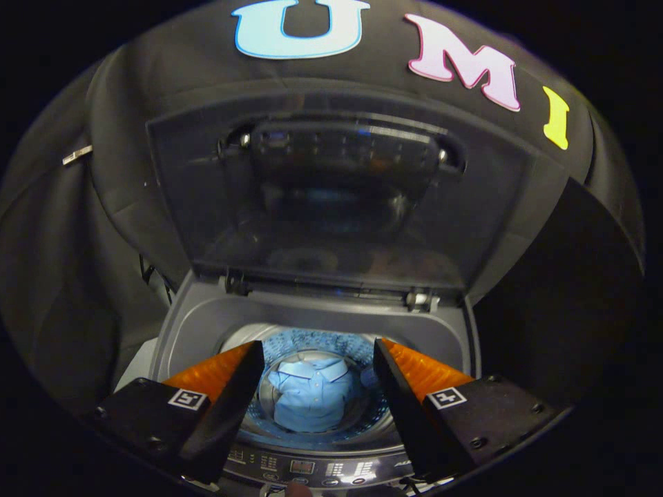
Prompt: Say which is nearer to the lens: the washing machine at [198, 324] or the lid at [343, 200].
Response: the lid

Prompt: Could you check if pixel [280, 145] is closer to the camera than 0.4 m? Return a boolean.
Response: true

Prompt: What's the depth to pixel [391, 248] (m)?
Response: 0.239 m

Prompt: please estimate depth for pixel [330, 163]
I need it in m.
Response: 0.172 m

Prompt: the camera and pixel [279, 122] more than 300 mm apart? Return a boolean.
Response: false

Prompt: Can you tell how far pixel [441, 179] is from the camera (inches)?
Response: 6.9 in

